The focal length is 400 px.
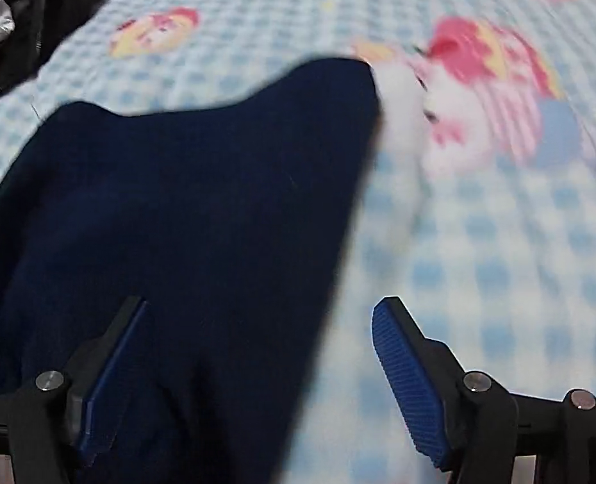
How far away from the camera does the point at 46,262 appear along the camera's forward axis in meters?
0.172

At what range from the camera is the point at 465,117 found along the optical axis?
229mm

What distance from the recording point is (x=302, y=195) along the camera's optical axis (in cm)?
18.0

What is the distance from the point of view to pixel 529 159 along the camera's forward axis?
0.666 feet

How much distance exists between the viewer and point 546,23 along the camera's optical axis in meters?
0.314

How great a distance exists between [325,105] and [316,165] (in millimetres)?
38

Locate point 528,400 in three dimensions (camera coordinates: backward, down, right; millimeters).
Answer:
(-75, 38, 54)

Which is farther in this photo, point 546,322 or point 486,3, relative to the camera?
point 486,3

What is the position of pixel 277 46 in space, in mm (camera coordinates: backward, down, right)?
(-301, -163, -15)

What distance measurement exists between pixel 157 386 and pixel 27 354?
0.070m

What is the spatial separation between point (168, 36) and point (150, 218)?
0.245m

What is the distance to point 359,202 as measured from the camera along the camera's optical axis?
0.182 meters

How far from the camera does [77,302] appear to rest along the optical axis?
160mm

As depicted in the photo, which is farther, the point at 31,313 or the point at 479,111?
the point at 479,111

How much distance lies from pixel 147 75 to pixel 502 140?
27.2cm

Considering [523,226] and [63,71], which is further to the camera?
[63,71]

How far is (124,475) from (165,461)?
1.8cm

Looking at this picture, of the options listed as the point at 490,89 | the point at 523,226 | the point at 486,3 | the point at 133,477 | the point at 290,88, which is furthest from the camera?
the point at 486,3

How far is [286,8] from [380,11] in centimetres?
9.7

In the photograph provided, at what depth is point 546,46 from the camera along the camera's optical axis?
29.1 centimetres

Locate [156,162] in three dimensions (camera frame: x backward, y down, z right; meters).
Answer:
(-0.209, -0.044, -0.080)

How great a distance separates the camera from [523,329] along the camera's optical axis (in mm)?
141

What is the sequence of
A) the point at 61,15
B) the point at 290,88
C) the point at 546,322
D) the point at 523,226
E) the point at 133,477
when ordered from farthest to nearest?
the point at 61,15 > the point at 290,88 > the point at 523,226 > the point at 546,322 > the point at 133,477
